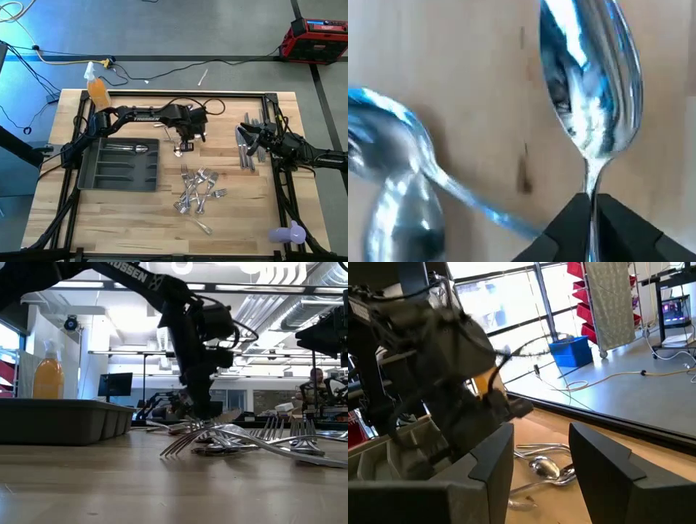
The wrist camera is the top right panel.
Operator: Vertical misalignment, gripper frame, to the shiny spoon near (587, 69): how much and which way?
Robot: Move 4.5cm up.
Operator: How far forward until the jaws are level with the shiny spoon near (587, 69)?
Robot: Roughly 1.0cm.
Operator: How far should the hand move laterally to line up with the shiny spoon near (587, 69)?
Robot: For the shiny spoon near (587, 69): 0.3cm left.
